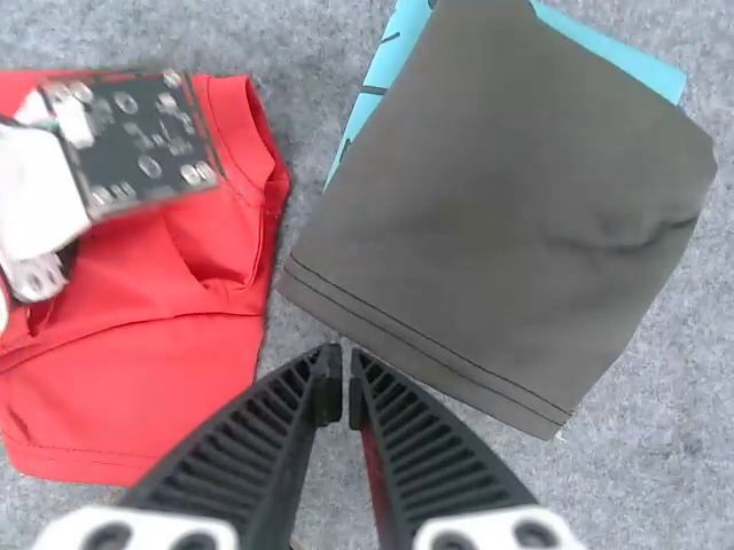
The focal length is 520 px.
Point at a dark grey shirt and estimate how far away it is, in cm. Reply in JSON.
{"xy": [504, 217], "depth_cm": 24.1}
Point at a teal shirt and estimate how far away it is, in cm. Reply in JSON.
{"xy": [396, 45], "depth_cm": 24.6}
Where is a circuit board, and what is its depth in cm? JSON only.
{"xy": [126, 139], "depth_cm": 15.1}
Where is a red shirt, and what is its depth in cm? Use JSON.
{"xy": [138, 332], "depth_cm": 26.2}
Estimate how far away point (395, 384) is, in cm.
11.6
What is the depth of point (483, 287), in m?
0.238
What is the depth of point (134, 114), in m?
0.152
